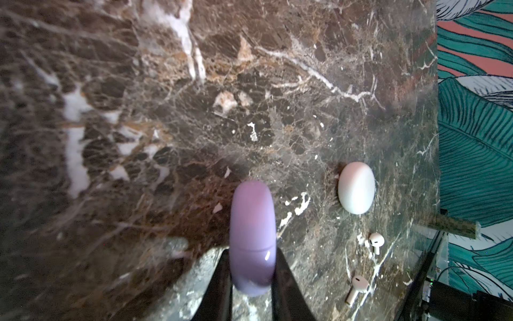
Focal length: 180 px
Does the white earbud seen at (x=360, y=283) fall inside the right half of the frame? yes
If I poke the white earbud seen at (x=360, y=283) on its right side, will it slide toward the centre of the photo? yes
